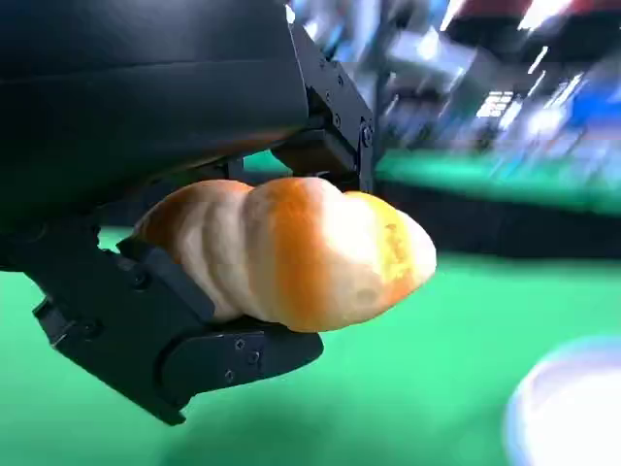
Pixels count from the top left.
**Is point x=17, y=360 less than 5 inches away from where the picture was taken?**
no

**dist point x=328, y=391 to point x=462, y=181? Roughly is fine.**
Somewhere around 31 inches.

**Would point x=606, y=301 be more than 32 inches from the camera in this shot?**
no

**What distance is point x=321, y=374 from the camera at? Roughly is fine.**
The camera is 9 inches from point x=321, y=374.

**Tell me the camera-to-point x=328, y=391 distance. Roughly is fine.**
Somewhere near 9 inches.

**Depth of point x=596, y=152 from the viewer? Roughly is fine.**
About 36 inches.

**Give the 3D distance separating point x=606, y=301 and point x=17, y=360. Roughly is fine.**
It comes to 19 inches.

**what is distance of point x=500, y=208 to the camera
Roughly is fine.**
The depth is 35 inches.

